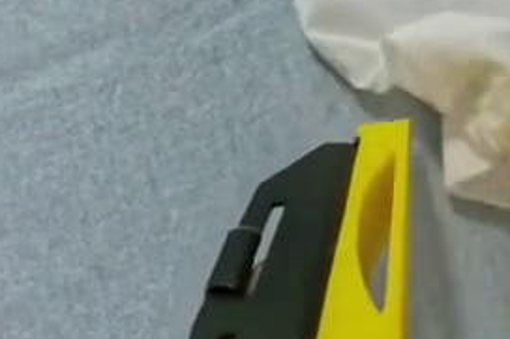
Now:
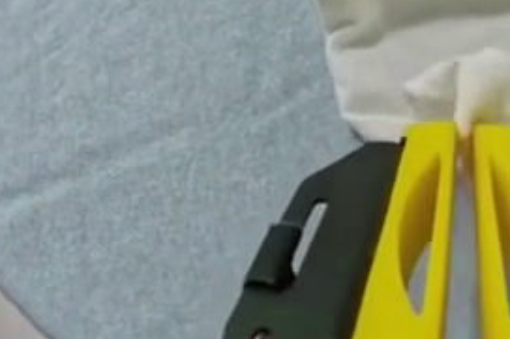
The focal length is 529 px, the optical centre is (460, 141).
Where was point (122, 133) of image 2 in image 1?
[35, 48]
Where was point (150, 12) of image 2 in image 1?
out of view
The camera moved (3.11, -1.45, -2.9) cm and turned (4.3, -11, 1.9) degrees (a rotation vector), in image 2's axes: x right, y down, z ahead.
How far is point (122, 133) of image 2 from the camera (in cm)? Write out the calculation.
Match in image 1: (35, 48)
Lens distortion: too large to triangulate
Estimated depth ≈ 23.0 cm
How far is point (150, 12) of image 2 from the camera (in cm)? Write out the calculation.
Match in image 1: out of view, so can't triangulate
Estimated depth ≈ 24.7 cm
